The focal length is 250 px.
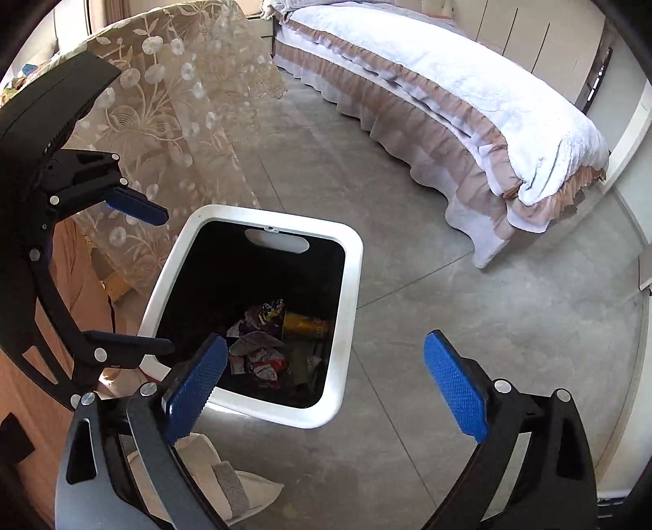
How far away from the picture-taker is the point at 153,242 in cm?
27.4

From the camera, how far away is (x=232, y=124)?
0.369m

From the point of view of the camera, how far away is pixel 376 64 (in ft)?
1.916

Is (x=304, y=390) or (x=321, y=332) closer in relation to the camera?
(x=304, y=390)

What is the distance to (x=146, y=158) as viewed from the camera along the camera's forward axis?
0.730ft

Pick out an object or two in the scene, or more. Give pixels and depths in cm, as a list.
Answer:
- bin (347,292): 23.2 cm
- wrappers (260,354): 41.8 cm

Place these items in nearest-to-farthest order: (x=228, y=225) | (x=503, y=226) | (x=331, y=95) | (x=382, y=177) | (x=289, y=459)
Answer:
(x=228, y=225)
(x=289, y=459)
(x=503, y=226)
(x=382, y=177)
(x=331, y=95)

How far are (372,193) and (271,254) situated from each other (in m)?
0.478

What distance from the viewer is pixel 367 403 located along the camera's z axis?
17.41 inches

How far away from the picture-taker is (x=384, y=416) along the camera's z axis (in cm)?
42.9

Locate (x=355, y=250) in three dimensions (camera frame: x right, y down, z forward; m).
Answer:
(0.031, -0.018, 0.254)

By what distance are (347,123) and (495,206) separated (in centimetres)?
70.0

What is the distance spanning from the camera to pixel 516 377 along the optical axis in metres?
0.454

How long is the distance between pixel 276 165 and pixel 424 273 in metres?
0.554

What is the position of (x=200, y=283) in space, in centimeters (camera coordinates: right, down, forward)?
(-16.1, 2.0, 29.4)

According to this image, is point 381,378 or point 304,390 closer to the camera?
point 304,390

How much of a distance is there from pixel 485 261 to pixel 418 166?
0.344 m

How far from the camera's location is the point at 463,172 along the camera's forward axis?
523mm
